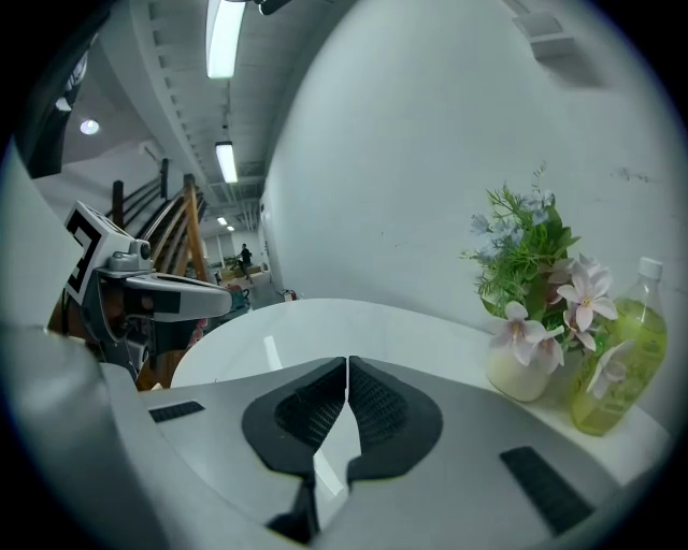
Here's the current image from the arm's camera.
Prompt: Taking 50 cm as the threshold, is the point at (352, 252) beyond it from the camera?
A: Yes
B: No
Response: A

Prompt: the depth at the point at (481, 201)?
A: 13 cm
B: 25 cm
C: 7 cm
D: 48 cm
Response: B

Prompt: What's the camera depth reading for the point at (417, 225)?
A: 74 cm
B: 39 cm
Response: B

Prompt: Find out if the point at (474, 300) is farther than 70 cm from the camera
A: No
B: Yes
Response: A

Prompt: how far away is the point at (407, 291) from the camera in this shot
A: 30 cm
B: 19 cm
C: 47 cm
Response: C

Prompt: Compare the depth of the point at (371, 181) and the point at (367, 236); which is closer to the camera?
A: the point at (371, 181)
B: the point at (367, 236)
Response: A

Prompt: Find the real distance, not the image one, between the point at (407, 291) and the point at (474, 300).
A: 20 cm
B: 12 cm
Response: A

